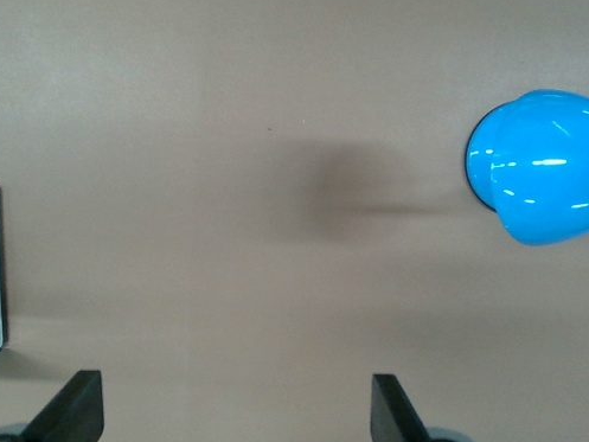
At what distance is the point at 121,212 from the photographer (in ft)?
1.802

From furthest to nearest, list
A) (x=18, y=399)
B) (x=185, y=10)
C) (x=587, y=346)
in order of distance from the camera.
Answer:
1. (x=587, y=346)
2. (x=18, y=399)
3. (x=185, y=10)

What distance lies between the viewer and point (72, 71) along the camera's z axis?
1.706 feet

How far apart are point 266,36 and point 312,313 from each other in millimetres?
341

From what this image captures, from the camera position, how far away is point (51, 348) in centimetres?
57.0

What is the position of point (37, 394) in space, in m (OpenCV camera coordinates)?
(-0.335, 0.225, 0.578)

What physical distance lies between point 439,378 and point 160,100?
1.633 feet

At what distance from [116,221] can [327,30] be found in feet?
1.114

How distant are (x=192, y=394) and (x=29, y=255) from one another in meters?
0.271

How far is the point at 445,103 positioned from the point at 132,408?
0.551 m

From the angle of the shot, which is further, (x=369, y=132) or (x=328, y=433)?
(x=328, y=433)

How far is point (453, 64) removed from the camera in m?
0.548

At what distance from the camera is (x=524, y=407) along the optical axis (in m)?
0.624

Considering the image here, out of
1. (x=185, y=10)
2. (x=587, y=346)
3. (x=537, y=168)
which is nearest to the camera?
(x=537, y=168)

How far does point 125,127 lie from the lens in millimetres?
534

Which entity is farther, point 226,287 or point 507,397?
point 507,397

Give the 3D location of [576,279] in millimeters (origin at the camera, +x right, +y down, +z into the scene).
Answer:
(360, 74, 601)

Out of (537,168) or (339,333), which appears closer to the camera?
(537,168)

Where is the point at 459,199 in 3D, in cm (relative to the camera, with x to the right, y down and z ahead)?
(20.2, -2.7, 57.4)

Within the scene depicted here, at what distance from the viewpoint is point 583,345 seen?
615 mm

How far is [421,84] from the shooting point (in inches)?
21.63

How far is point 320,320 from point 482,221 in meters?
0.238

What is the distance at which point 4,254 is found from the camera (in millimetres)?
547
